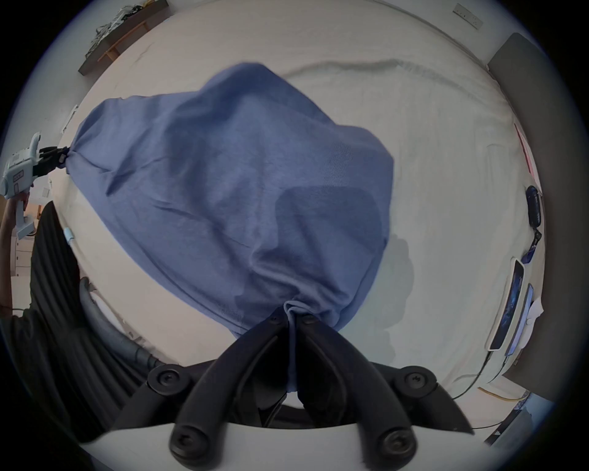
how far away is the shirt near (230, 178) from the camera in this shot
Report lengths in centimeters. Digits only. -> 12.4
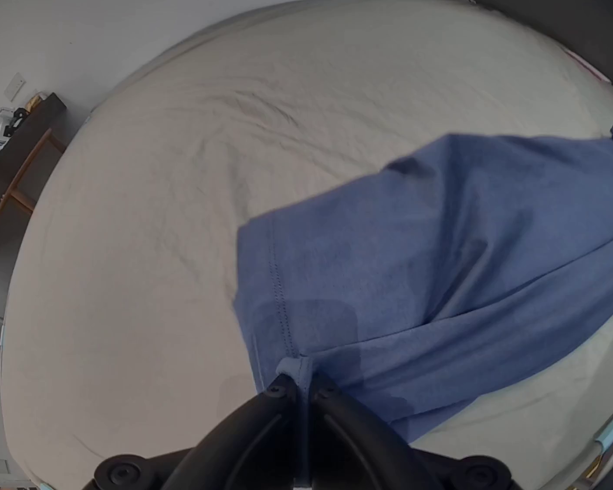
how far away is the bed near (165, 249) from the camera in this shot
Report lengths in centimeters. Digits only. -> 19.2
